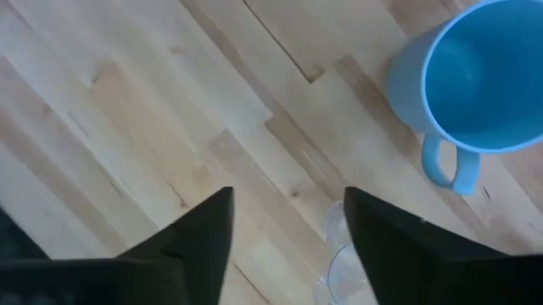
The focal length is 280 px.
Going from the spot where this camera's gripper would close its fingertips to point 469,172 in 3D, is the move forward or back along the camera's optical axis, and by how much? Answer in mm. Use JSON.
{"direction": "forward", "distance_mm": 65}

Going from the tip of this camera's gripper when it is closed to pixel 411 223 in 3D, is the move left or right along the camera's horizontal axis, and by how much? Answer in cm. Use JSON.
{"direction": "right", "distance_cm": 2.9}

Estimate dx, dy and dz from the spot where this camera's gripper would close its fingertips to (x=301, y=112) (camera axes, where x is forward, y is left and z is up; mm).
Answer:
(149, -19, 54)

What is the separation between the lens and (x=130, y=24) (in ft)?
0.855

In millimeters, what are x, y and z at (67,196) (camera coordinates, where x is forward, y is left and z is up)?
(306, 227, -51)

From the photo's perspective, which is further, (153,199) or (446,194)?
(153,199)

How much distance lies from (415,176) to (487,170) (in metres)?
0.062

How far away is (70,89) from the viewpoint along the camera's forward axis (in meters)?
0.281

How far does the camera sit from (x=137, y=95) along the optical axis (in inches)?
10.78

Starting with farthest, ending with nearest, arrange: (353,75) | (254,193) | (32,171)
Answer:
(32,171), (254,193), (353,75)

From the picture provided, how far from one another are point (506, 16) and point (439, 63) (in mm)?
68

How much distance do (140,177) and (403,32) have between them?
11.36 inches

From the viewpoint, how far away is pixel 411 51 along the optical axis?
18.9 cm

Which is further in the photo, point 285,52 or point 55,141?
point 55,141

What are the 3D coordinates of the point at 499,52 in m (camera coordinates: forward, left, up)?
(0.201, -0.169, 0.073)

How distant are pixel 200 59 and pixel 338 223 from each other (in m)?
0.208

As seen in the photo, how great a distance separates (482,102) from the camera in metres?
0.221

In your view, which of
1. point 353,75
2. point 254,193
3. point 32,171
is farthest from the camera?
point 32,171

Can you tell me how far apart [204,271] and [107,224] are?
29.6 centimetres

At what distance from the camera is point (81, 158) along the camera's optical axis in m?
0.295

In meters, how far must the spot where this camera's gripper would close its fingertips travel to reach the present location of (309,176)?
0.163

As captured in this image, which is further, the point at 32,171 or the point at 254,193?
the point at 32,171

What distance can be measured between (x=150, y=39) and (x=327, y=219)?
24.5cm

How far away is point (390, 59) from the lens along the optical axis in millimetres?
240

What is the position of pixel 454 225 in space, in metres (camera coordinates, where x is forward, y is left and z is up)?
(0.260, -0.176, -0.072)

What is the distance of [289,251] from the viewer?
0.288 m

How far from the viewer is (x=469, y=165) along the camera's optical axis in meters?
0.173
